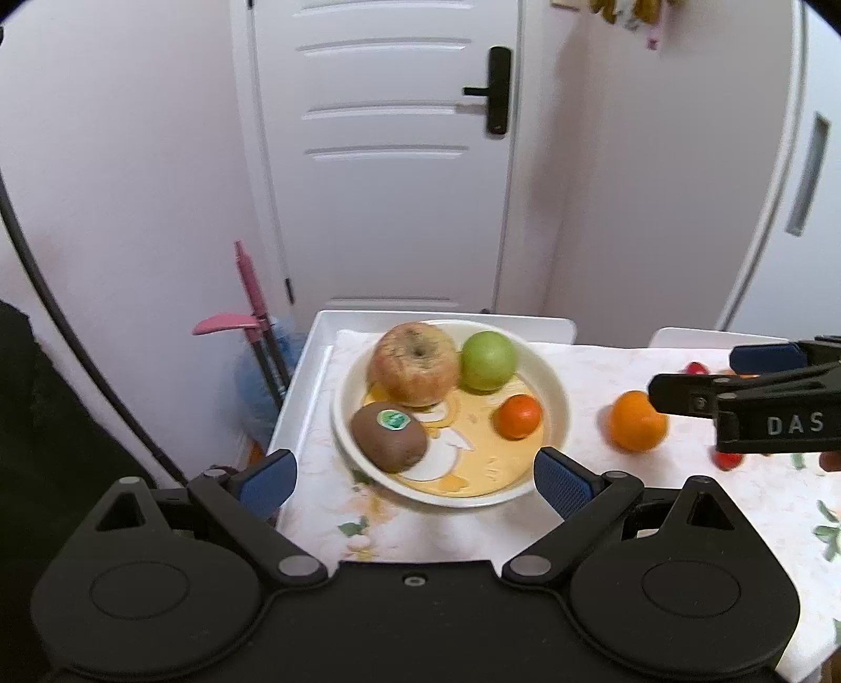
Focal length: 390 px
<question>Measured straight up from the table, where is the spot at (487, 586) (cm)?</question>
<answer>20.4 centimeters.</answer>
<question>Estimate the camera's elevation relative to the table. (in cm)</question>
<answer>26.9 centimeters.</answer>
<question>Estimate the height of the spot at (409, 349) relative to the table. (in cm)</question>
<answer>5.7 centimeters.</answer>
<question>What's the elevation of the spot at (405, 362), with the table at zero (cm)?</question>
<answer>5.4 centimeters.</answer>
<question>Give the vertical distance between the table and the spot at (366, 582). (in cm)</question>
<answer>20.4 centimeters.</answer>
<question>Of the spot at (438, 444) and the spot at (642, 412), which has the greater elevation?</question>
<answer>The spot at (642, 412).</answer>
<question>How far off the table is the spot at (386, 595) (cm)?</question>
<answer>20.6 centimeters.</answer>
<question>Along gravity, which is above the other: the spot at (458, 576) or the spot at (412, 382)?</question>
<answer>The spot at (458, 576).</answer>
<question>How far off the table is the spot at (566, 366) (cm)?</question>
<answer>0.0 centimeters.</answer>
